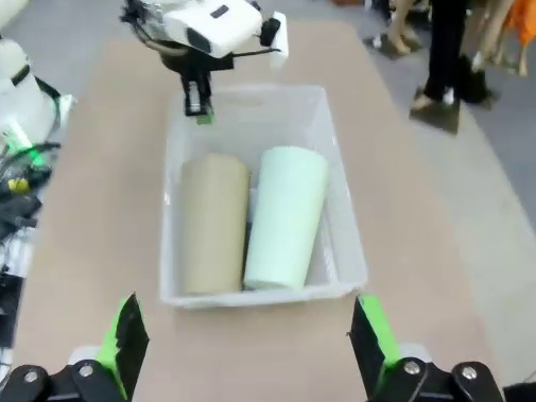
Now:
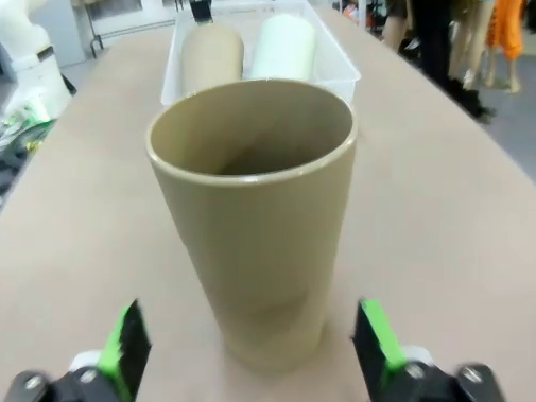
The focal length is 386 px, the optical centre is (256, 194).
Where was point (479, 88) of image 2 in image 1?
[486, 67]
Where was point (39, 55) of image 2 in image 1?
[14, 80]
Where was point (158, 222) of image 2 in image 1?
out of view
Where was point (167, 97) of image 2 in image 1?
[163, 289]
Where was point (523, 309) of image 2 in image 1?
out of view
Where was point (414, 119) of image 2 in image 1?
[414, 282]
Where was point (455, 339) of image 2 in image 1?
out of view
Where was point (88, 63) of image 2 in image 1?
out of view
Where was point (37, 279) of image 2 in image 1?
out of view
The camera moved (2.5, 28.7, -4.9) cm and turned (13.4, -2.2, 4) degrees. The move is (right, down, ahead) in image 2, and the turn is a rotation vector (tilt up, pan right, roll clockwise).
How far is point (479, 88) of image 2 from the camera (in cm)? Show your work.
Same point in image 1: (486, 67)
Lens distortion: too large to triangulate
Depth by eye ≈ 236.6 cm
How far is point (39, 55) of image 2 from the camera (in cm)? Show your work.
Same point in image 1: (14, 80)
Lens distortion: too large to triangulate
Depth by eye ≈ 76.6 cm
